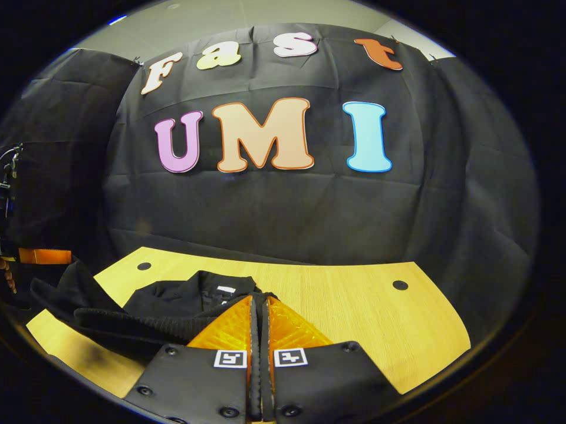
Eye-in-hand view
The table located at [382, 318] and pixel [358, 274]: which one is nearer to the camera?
The table located at [382, 318].
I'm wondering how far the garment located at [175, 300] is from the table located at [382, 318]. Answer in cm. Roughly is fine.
Roughly 51 centimetres.
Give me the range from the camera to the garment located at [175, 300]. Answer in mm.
Roughly 375 millimetres.
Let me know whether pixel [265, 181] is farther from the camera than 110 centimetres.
Nope.
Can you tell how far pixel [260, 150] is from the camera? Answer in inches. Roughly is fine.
Roughly 26 inches.
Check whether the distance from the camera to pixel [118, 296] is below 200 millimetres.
Nope.
